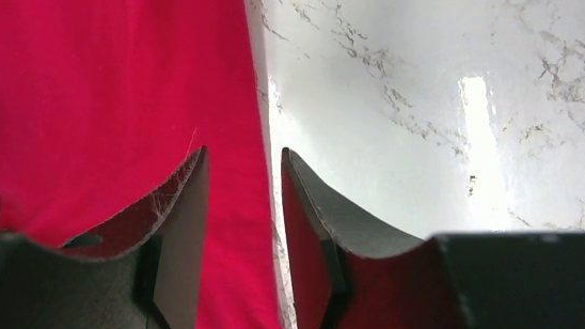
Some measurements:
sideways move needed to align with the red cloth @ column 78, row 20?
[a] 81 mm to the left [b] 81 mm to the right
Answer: [a]
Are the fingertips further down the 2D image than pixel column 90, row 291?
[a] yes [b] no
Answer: [b]
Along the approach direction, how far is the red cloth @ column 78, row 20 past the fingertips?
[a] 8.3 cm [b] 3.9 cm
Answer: [a]
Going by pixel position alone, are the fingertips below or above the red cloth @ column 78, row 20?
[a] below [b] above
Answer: [a]
